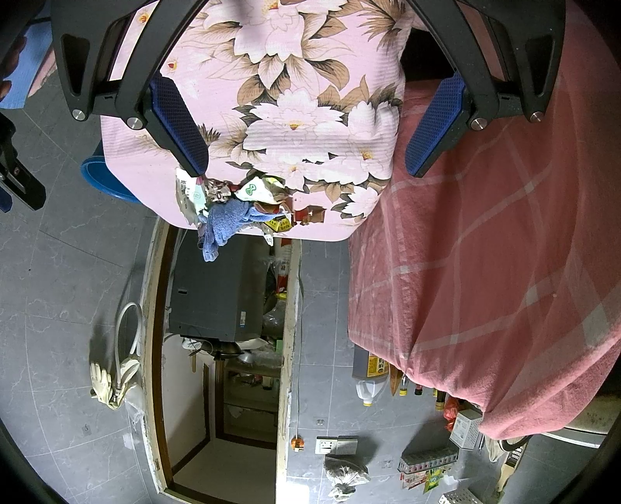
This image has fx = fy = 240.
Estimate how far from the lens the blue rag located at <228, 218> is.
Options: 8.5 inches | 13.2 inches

13.2 inches

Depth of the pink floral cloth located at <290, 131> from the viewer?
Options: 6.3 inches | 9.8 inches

9.8 inches

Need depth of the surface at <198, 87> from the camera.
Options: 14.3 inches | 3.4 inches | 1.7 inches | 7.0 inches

7.0 inches

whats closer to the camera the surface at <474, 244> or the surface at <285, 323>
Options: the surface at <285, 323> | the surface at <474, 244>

the surface at <474, 244>

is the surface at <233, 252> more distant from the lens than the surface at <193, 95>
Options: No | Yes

Yes

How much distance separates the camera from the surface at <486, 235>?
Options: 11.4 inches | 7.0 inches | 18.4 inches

7.0 inches

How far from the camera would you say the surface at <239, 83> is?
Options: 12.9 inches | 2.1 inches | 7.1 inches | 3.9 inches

7.1 inches

